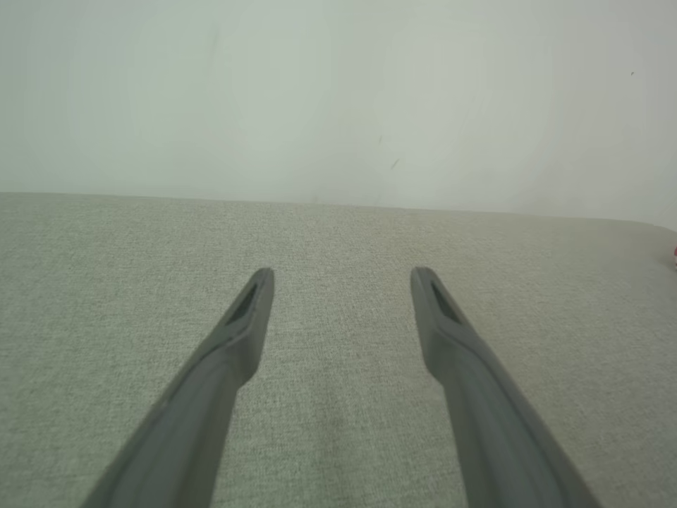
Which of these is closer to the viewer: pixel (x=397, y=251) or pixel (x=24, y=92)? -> pixel (x=397, y=251)
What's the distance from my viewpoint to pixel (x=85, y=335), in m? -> 0.169 m
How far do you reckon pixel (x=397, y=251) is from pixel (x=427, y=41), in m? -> 0.335 m
